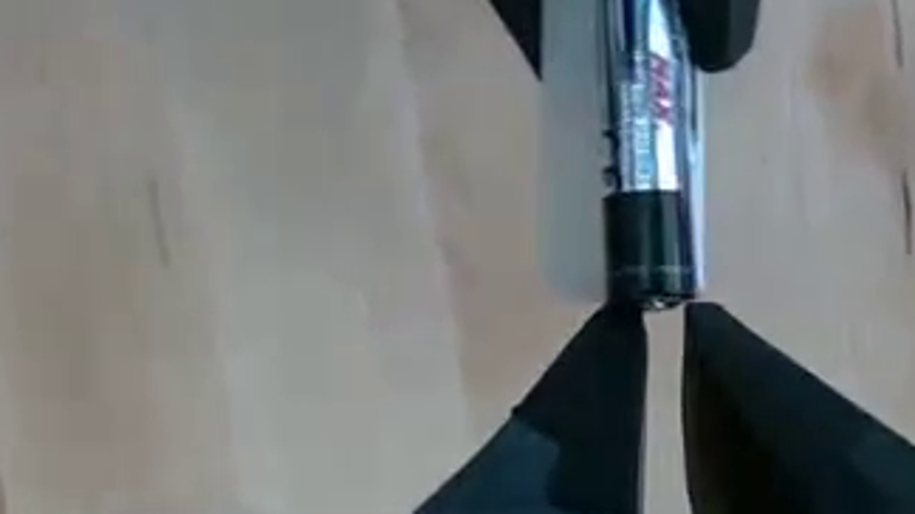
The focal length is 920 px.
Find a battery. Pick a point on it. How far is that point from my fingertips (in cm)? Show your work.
Where the fingertips would meet: at (682, 344), depth ≈ 10.9 cm
Battery: at (645, 69), depth ≈ 10.5 cm
Ahead = object depth - fingertip depth = 10.5 - 10.9 = -0.4 cm
Right of the fingertips ≈ -0.5 cm
Down from the fingertips ≈ -3.2 cm
Straight-line distance = √(ahead² + right² + down²) = √((-0.4)² + (-0.5)² + (-3.2)²) = 3.3 cm
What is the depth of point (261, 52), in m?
0.16
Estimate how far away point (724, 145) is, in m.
0.15
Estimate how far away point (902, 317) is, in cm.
15.5
